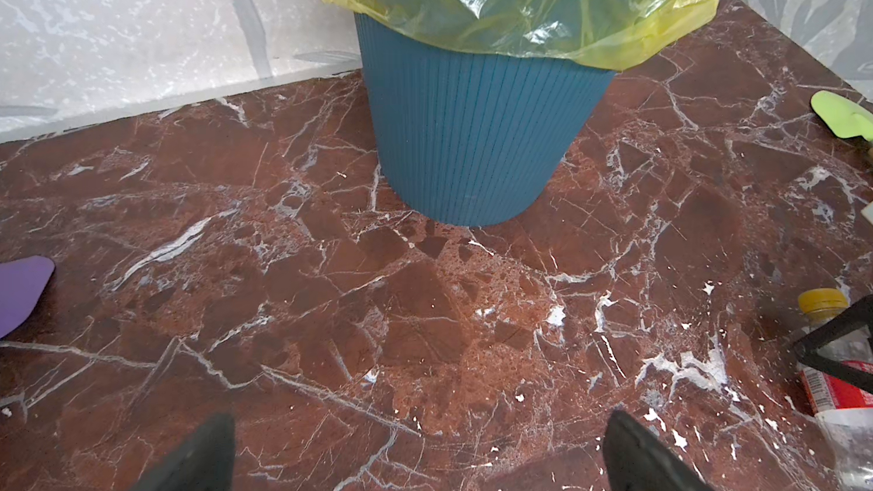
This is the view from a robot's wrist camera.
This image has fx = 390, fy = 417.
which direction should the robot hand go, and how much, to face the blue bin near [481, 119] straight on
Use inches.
2 inches right and 1 inch up
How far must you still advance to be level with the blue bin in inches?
8 inches
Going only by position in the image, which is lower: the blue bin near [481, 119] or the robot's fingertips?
the robot's fingertips
